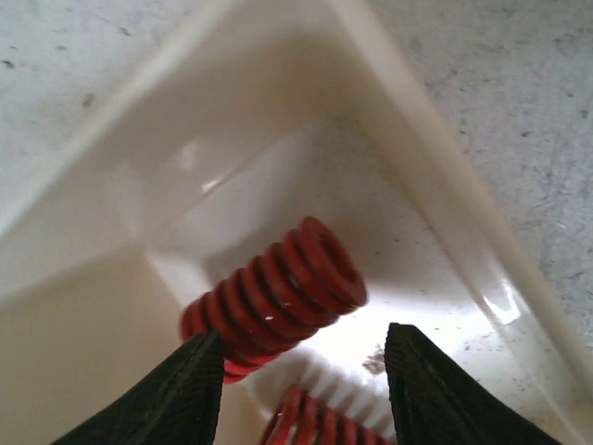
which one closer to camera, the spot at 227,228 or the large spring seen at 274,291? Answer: The large spring seen at 274,291.
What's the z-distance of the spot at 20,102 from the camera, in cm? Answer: 13.2 cm.
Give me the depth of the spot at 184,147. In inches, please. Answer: 4.8 in.
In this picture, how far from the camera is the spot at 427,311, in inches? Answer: 4.6 in.
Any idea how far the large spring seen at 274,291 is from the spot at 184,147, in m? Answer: 0.060 m.
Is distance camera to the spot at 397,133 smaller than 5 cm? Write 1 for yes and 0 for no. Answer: 0
